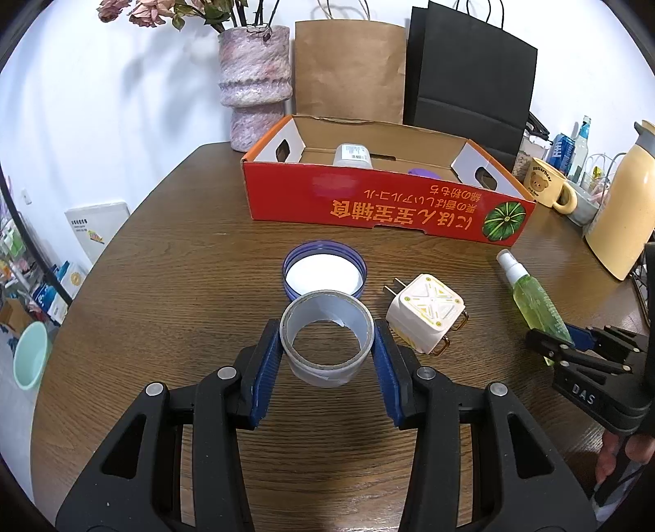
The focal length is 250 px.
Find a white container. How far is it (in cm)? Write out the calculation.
Location: (353, 156)
Edges: (334, 154), (370, 157)
Apparent span = √((370 - 334)² + (157 - 154)²) = 36 px
Actual span ≈ 3.7 cm
Depth = focal length × actual span / apparent span = 250 × 3.7 / 36 = 25.7 cm
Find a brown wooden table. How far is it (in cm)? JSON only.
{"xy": [164, 287], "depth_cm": 19.2}
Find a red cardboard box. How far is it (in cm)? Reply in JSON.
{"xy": [369, 201], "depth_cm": 23.5}
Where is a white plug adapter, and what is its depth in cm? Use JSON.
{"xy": [426, 313], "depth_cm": 14.9}
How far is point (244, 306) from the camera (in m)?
0.19
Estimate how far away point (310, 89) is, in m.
0.38
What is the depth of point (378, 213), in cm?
24.5
